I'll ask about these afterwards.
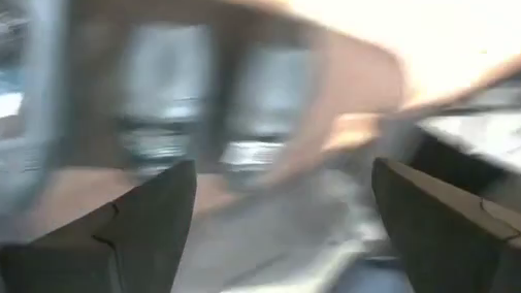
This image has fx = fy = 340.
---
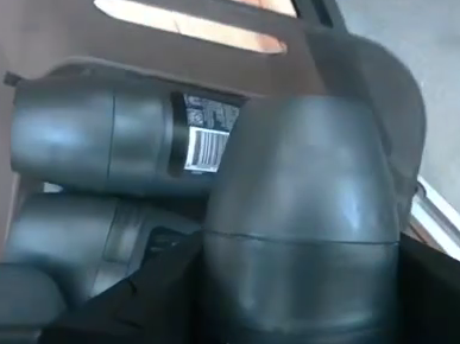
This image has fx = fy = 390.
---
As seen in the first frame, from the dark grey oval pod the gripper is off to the right.
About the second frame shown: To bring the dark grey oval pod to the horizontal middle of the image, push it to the left.
